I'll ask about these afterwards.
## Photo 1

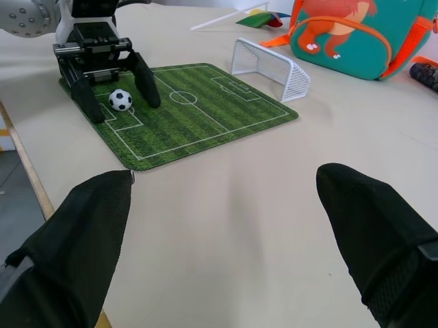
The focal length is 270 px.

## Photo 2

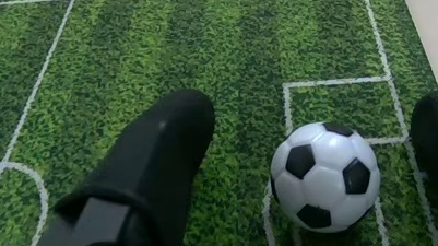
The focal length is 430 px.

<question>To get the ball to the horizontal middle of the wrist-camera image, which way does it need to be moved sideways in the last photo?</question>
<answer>Left.</answer>
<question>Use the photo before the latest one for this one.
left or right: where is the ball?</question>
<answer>Left.</answer>
